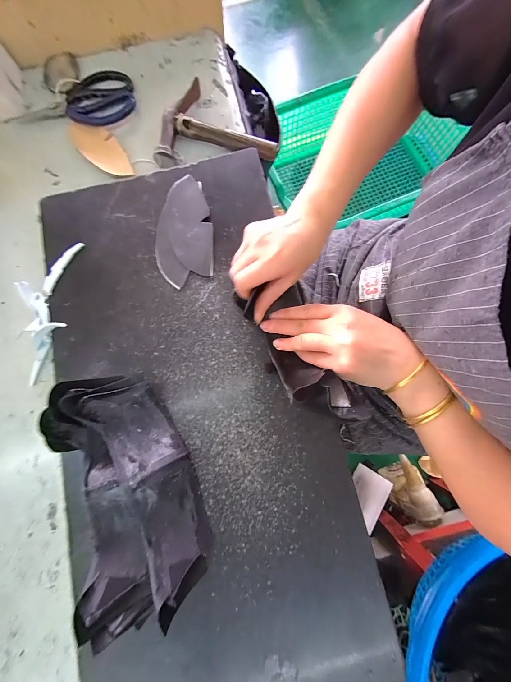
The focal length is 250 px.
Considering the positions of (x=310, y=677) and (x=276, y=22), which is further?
(x=276, y=22)

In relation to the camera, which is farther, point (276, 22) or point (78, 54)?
point (276, 22)

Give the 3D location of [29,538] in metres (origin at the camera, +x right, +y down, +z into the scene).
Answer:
(-0.256, 0.223, 0.288)

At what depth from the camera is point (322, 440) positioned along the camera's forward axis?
270mm

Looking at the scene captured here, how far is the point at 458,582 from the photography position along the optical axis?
0.39 metres

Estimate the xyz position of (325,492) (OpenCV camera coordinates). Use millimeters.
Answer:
(72, 156, 263)

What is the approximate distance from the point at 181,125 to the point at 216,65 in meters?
0.15

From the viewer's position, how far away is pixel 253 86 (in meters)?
0.46

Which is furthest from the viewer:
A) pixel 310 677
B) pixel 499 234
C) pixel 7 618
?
pixel 7 618

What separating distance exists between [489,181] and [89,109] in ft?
1.76

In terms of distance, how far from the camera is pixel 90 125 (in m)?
0.39

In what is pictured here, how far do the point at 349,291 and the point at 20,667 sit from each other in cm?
57.0

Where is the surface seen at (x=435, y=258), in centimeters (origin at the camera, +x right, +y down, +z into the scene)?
(14.1, -6.5, 20.0)

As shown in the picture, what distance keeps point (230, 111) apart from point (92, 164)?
226 millimetres

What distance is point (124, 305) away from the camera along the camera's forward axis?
1.012 feet

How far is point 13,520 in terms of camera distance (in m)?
0.29

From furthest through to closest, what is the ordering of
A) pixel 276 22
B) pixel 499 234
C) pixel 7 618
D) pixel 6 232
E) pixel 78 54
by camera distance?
pixel 276 22 > pixel 78 54 > pixel 6 232 > pixel 7 618 > pixel 499 234

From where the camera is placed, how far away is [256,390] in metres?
0.28

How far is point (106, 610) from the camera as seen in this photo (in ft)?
0.68

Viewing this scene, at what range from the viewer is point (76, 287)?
31.4 cm

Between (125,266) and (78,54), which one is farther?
(78,54)

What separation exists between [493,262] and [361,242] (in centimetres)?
26.3

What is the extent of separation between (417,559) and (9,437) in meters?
0.88
